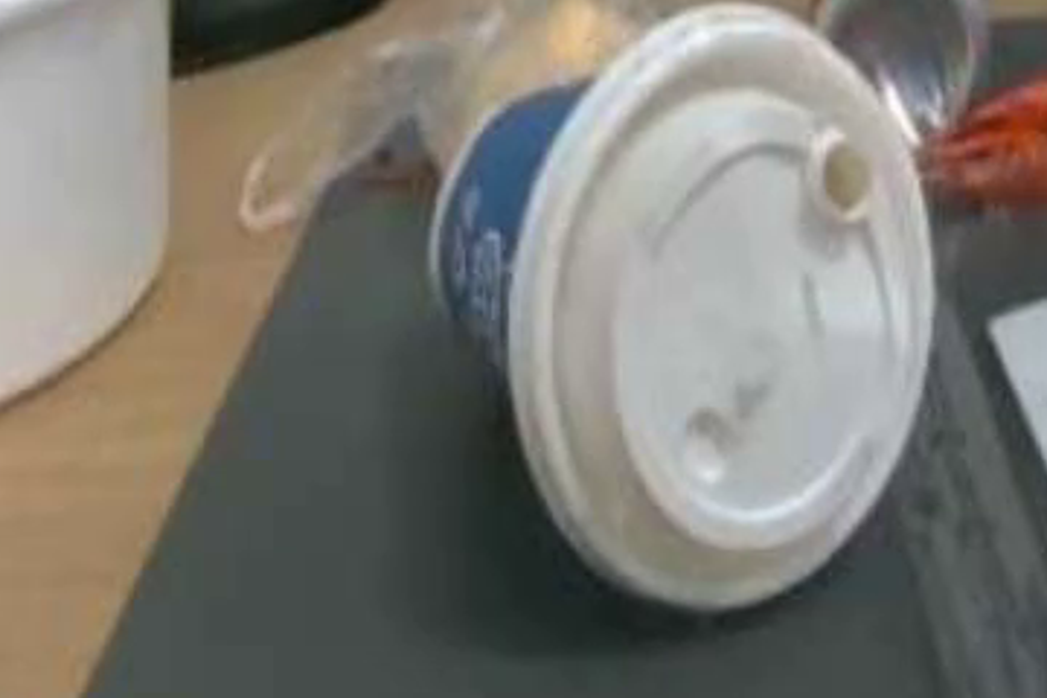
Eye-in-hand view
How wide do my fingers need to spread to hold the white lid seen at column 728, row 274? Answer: 85 mm
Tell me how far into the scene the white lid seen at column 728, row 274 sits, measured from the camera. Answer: 267 mm
